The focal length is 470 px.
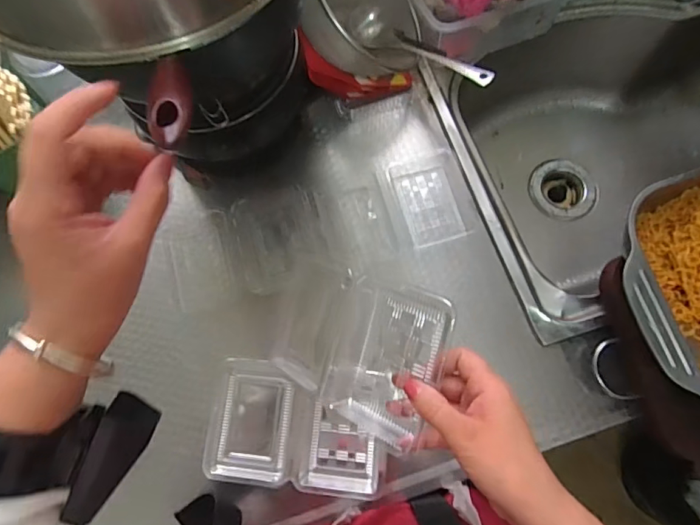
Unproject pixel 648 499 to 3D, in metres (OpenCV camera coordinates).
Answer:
(0.678, 0.534, 1.120)

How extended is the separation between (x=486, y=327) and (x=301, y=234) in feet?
0.783

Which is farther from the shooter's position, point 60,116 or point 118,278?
point 118,278

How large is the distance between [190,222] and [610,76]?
0.734 meters

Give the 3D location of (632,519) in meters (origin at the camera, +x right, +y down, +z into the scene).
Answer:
(0.666, 0.603, 1.169)

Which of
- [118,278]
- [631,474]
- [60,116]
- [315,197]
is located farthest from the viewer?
[631,474]

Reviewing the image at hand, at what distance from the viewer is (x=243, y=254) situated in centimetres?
55.0

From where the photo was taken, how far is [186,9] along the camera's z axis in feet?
1.038

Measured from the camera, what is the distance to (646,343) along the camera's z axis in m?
0.447

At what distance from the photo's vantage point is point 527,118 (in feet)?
2.702

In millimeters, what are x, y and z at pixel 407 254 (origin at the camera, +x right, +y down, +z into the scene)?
(67, -10, 558)

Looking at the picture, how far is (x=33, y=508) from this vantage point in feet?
0.844

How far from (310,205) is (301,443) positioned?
26.3 cm

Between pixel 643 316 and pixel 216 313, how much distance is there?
43.5 cm

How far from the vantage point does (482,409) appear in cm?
31.5

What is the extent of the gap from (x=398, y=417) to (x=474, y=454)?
85mm

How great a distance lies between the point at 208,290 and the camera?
545mm

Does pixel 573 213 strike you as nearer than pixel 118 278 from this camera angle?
No

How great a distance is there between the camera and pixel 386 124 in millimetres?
608

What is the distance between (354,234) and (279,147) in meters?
0.149

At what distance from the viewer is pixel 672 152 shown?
799mm

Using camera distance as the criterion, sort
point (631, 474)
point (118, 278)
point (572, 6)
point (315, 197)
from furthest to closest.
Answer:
point (631, 474) > point (572, 6) > point (315, 197) > point (118, 278)

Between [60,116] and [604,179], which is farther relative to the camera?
[604,179]
